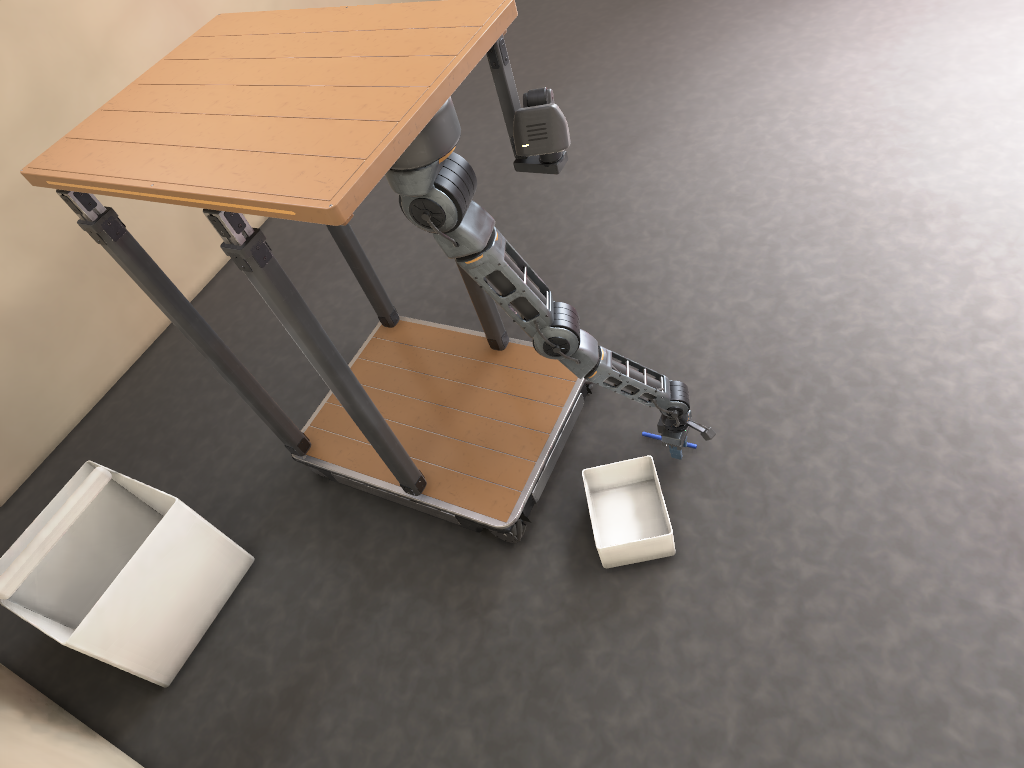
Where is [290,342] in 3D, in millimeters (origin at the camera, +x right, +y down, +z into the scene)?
(-818, -153, 2475)

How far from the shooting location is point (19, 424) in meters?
2.310

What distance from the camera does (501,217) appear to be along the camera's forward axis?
262.9 centimetres

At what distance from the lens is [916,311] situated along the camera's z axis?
6.198ft

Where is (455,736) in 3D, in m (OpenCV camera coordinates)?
(-0.126, 0.787, 1.496)

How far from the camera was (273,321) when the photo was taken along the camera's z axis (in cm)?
257.7

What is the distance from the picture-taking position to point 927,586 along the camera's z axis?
1449mm

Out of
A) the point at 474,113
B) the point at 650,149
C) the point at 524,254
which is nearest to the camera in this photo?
the point at 524,254

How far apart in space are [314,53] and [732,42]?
242.5 centimetres

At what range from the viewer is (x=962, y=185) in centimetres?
214.0

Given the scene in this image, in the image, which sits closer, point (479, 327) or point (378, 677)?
point (378, 677)

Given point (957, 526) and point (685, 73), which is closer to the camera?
point (957, 526)

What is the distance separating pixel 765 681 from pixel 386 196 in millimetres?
2355

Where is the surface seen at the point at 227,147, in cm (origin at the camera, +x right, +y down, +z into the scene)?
(-45.4, -37.8, 107.0)

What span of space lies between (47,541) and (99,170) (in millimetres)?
990

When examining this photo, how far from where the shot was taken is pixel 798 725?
1.351 metres

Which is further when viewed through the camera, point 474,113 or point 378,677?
point 474,113

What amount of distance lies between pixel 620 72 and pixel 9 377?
2.735 m

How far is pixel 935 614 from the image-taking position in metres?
1.413

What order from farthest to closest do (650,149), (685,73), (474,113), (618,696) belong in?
(474,113) → (685,73) → (650,149) → (618,696)

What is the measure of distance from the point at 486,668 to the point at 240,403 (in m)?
1.317

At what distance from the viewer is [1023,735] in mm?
1254

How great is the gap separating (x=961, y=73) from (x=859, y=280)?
115.1cm
